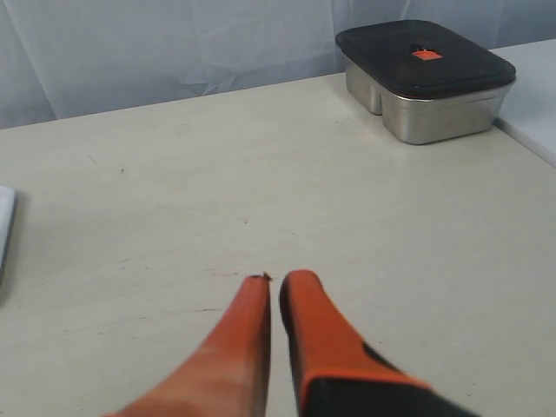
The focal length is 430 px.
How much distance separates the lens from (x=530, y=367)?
0.271m

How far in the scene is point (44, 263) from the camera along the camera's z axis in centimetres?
38.5

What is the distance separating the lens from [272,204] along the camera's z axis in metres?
0.427

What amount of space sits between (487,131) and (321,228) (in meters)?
0.256

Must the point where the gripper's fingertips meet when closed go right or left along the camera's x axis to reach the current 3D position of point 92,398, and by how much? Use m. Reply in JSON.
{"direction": "left", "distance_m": 0.120}

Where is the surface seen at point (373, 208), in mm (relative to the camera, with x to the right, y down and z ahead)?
(92, 18, 409)

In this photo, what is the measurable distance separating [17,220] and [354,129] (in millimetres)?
388

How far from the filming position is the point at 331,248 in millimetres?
371

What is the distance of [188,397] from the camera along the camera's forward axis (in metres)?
0.064

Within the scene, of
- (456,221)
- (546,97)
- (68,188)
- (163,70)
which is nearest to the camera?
(456,221)

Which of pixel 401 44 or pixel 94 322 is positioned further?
pixel 401 44

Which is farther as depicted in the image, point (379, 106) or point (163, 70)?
point (163, 70)

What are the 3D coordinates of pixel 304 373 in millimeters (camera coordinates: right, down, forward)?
(6, 37, 87)

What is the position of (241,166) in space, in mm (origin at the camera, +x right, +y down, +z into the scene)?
(-40, -28, 490)

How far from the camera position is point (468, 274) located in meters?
0.336

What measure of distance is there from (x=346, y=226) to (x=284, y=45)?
1.387 feet

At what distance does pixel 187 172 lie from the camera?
1.605ft

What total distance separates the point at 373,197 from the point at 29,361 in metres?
0.316

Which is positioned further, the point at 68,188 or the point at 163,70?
the point at 163,70

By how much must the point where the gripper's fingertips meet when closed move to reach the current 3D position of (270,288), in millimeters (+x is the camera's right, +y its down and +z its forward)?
(-6, 44, 220)

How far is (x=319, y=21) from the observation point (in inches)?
27.66

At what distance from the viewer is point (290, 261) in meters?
0.361

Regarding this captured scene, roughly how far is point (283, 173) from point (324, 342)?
15.50 inches

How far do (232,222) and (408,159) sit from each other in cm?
20.8

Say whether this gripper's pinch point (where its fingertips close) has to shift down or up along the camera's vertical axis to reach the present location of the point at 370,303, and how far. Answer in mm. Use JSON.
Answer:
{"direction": "down", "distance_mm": 51}

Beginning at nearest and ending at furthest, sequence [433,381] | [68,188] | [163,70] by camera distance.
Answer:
[433,381] → [68,188] → [163,70]

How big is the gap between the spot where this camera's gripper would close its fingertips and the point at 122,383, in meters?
0.216
